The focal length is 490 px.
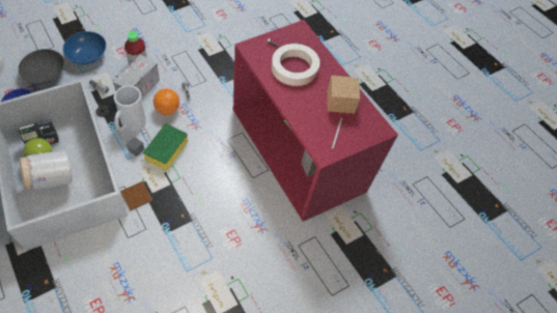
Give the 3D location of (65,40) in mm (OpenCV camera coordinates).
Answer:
(-661, -361, 1445)

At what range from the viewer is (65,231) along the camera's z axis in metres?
1.131

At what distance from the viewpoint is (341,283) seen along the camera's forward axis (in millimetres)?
1171

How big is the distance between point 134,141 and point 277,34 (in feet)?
1.544

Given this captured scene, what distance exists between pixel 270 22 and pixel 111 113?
613 millimetres

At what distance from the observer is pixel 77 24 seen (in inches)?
60.75

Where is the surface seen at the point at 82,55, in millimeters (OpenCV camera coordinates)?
(-617, -320, 1468)

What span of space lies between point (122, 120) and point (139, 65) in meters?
0.178

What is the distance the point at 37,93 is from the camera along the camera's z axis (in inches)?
48.41

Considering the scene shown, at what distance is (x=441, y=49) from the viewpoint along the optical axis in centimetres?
162.5

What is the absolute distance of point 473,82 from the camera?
1.559m

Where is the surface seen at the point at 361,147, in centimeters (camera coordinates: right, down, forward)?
(17.1, -1.9, 106.2)

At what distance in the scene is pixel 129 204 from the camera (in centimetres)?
121.0

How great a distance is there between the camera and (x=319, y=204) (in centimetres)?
120.4

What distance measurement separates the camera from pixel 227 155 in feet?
4.357
